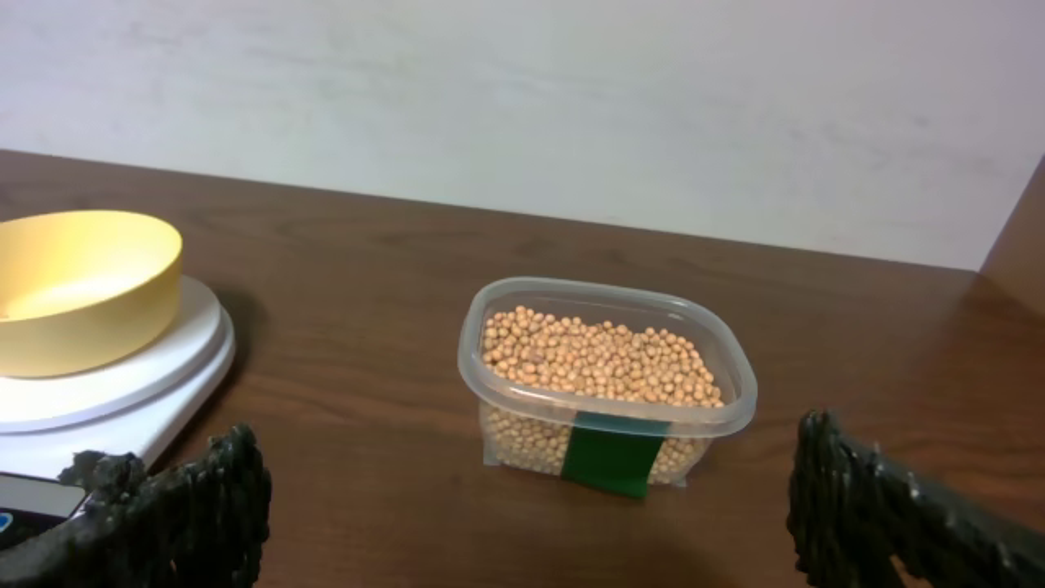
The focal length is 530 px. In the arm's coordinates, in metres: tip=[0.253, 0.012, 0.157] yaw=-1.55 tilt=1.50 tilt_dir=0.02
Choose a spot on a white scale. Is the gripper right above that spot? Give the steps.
White scale: at (115, 409)
Where the gripper would land: below the picture
Gap right in the picture ≈ -0.195 m
Gap up in the picture ≈ 0.136 m
Picture right, in the arm's axes = (cos(yaw), sin(yaw)) = (cos(-1.55), sin(-1.55)) = (0.021, -1.000)
Picture up, in the arm's axes = (-sin(yaw), cos(yaw)) = (1.000, 0.021)
Move = gap right × picture right + gap up × picture up = -0.195 × (0.021, -1.000) + 0.136 × (1.000, 0.021) = (0.132, 0.198) m
Goal = tip + move = (0.253, 0.012) + (0.132, 0.198) = (0.385, 0.210) m
Length of the move = √(0.132² + 0.198²) = 0.238 m
Lined up (within 0.02 m)? 0.238 ≥ 0.02, so no
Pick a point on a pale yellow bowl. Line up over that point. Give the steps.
Pale yellow bowl: at (88, 260)
Where the gripper would land: below the picture
Gap right in the picture ≈ -0.259 m
Gap up in the picture ≈ 0.222 m
Picture right, in the arm's axes = (cos(yaw), sin(yaw)) = (cos(-1.55), sin(-1.55)) = (0.021, -1.000)
Picture up, in the arm's axes = (-sin(yaw), cos(yaw)) = (1.000, 0.021)
Move = gap right × picture right + gap up × picture up = -0.259 × (0.021, -1.000) + 0.222 × (1.000, 0.021) = (0.217, 0.264) m
Goal = tip + move = (0.253, 0.012) + (0.217, 0.264) = (0.470, 0.276) m
Length of the move = √(0.217² + 0.264²) = 0.342 m
Lined up to begin with (within 0.02 m)? 0.342 ≥ 0.02, so no
